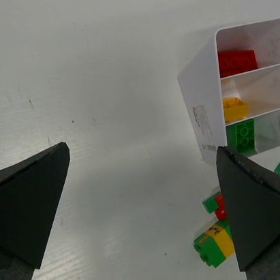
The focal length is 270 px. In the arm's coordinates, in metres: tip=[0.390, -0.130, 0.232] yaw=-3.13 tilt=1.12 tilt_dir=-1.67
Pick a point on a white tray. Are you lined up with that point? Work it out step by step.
White tray: at (200, 102)
Spot straight below the gripper: (113, 166)
Offset right in the picture ≈ 0.107 m
Offset up in the picture ≈ 0.082 m
Picture right, in the arm's axes = (cos(yaw), sin(yaw)) = (cos(-3.13), sin(-3.13)) = (-1.000, -0.012)
Picture up, in the arm's axes = (-sin(yaw), cos(yaw)) = (0.012, -1.000)
Move = offset right · picture right + offset up · picture up = 0.107 · (-1.000, -0.012) + 0.082 · (0.012, -1.000) = (-0.106, -0.083) m
Goal = tip + move = (0.390, -0.130) + (-0.106, -0.083) = (0.284, -0.213) m
Length of the move = √((-0.106)² + (-0.083)²) = 0.135 m
Lined up (within 0.02 m)? 0.135 ≥ 0.02, so no
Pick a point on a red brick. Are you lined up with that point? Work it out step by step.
Red brick: at (236, 61)
Spot straight below the gripper: (113, 166)
Offset right in the picture ≈ 0.151 m
Offset up in the picture ≈ 0.135 m
Picture right, in the arm's axes = (cos(yaw), sin(yaw)) = (cos(-3.13), sin(-3.13)) = (-1.000, -0.012)
Picture up, in the arm's axes = (-sin(yaw), cos(yaw)) = (0.012, -1.000)
Move = offset right · picture right + offset up · picture up = 0.151 · (-1.000, -0.012) + 0.135 · (0.012, -1.000) = (-0.149, -0.137) m
Goal = tip + move = (0.390, -0.130) + (-0.149, -0.137) = (0.241, -0.267) m
Length of the move = √((-0.149)² + (-0.137)²) = 0.202 m
Lined up (within 0.02 m)? 0.202 ≥ 0.02, so no
